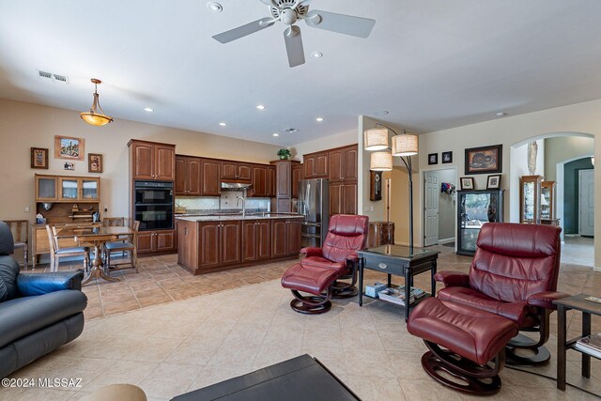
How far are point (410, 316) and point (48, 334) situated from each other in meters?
2.71

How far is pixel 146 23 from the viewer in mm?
2760

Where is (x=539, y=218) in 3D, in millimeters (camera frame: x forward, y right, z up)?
(6227, 5482, -409)

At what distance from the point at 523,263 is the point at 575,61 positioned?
9.61ft

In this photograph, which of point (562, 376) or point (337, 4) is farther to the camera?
point (337, 4)

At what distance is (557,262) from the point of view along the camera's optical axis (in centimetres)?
227

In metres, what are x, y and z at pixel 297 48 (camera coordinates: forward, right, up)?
(2.39, -0.03, 1.34)

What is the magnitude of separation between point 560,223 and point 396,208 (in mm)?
5955

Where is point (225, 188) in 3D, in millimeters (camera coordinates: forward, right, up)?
(7449, -2049, 335)

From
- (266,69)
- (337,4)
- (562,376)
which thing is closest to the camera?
(562,376)

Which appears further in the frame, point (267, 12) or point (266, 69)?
point (266, 69)

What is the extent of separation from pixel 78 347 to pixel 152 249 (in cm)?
396

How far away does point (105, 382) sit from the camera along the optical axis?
184 centimetres

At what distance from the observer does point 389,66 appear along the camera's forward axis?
11.8 ft

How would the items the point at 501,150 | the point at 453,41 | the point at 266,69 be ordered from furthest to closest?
the point at 501,150 → the point at 266,69 → the point at 453,41

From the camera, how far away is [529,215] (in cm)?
610

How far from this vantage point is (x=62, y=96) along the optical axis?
15.6 feet

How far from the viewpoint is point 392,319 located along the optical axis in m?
2.86

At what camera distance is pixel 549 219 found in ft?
23.6

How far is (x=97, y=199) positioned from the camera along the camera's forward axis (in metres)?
5.62

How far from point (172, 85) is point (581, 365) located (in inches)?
219

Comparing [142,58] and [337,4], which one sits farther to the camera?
[142,58]

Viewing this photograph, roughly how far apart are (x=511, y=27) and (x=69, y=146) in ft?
24.2
